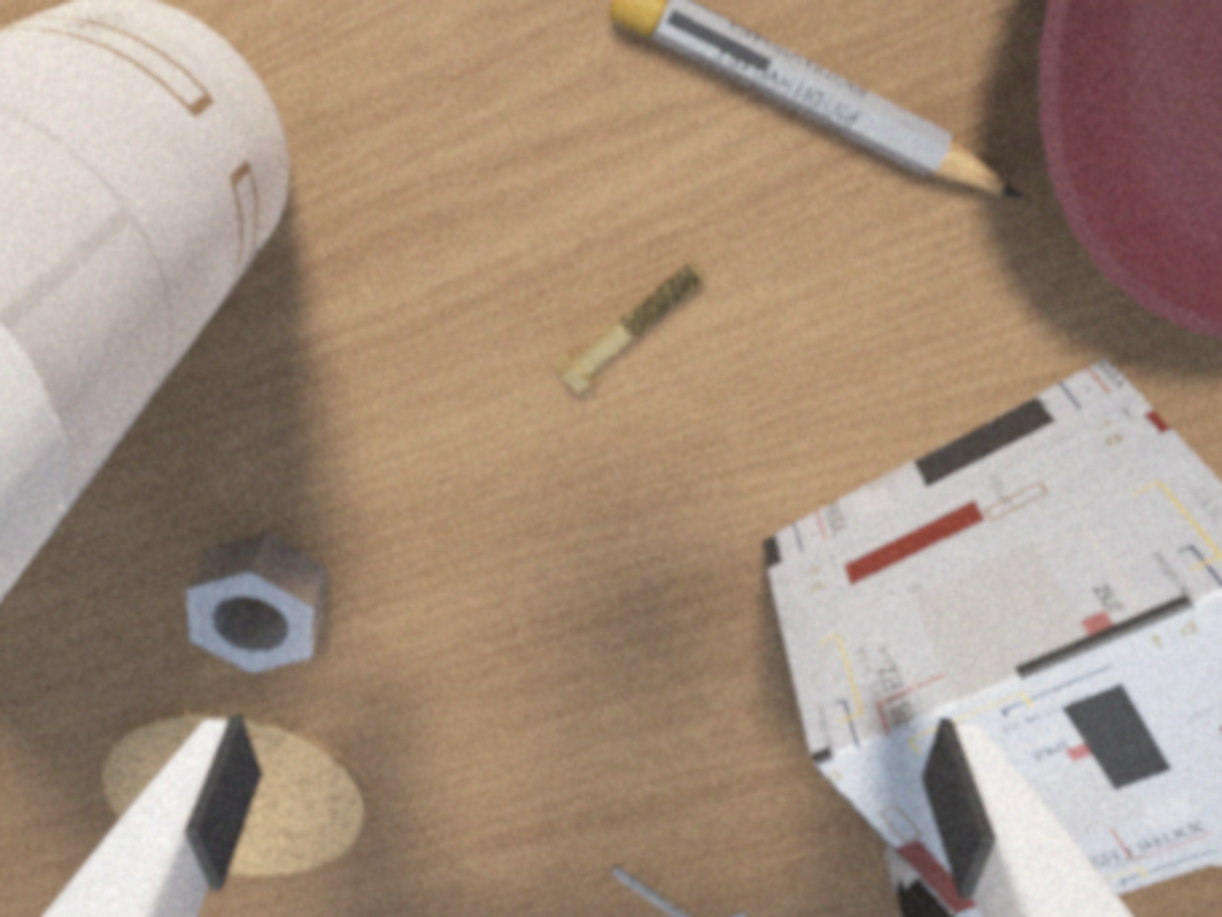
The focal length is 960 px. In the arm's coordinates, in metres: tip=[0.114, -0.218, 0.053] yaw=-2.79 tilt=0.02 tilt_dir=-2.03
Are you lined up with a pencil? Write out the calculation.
Pencil: at (794, 82)
Where the gripper would land: (588, 414)
Gap right in the image ≈ 0.040 m
Gap up in the image ≈ 0.077 m
Image right, in the arm's axes = (cos(yaw), sin(yaw)) = (cos(-2.79), sin(-2.79)) = (-0.939, -0.344)
Image up, in the arm's axes = (-sin(yaw), cos(yaw)) = (0.344, -0.939)
Move = gap right × image right + gap up × image up = 0.040 × (-0.939, -0.344) + 0.077 × (0.344, -0.939) = (-0.011, -0.086) m
New position = tip + move = (0.114, -0.218) + (-0.011, -0.086) = (0.103, -0.304) m
Length of the move = √((-0.011)² + (-0.086)²) = 0.087 m
Lined up (within 0.02 m)? 0.087 ≥ 0.02, so no
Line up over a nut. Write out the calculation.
Nut: at (249, 621)
Where the gripper would land: (588, 414)
Gap right in the image ≈ -0.096 m
Gap up in the image ≈ -0.061 m
Image right, in the arm's axes = (cos(yaw), sin(yaw)) = (cos(-2.79), sin(-2.79)) = (-0.939, -0.344)
Image up, in the arm's axes = (-sin(yaw), cos(yaw)) = (0.344, -0.939)
Move = gap right × image right + gap up × image up = -0.096 × (-0.939, -0.344) + (-0.061) × (0.344, -0.939) = (0.069, 0.090) m
New position = tip + move = (0.114, -0.218) + (0.069, 0.090) = (0.183, -0.128) m
Length of the move = √(0.069² + 0.090²) = 0.113 m
Lined up before moving (within 0.02 m)? 0.113 ≥ 0.02, so no
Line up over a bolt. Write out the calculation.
Bolt: at (627, 327)
Where the gripper would land: (588, 414)
Gap right in the image ≈ 0.009 m
Gap up in the image ≈ 0.027 m
Image right, in the arm's axes = (cos(yaw), sin(yaw)) = (cos(-2.79), sin(-2.79)) = (-0.939, -0.344)
Image up, in the arm's axes = (-sin(yaw), cos(yaw)) = (0.344, -0.939)
Move = gap right × image right + gap up × image up = 0.009 × (-0.939, -0.344) + 0.027 × (0.344, -0.939) = (0.001, -0.028) m
New position = tip + move = (0.114, -0.218) + (0.001, -0.028) = (0.115, -0.246) m
Length of the move = √(0.001² + (-0.028)²) = 0.028 m
Lined up before moving (within 0.02 m)? 0.028 ≥ 0.02, so no
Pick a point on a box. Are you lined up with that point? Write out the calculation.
Box: at (1069, 643)
Where the gripper would land: (588, 414)
Gap right in the image ≈ 0.090 m
Gap up in the image ≈ -0.008 m
Image right, in the arm's axes = (cos(yaw), sin(yaw)) = (cos(-2.79), sin(-2.79)) = (-0.939, -0.344)
Image up, in the arm's axes = (-sin(yaw), cos(yaw)) = (0.344, -0.939)
Move = gap right × image right + gap up × image up = 0.090 × (-0.939, -0.344) + (-0.008) × (0.344, -0.939) = (-0.087, -0.023) m
New position = tip + move = (0.114, -0.218) + (-0.087, -0.023) = (0.027, -0.241) m
Length of the move = √((-0.087)² + (-0.023)²) = 0.090 m
Lined up (within 0.02 m)? 0.090 ≥ 0.02, so no
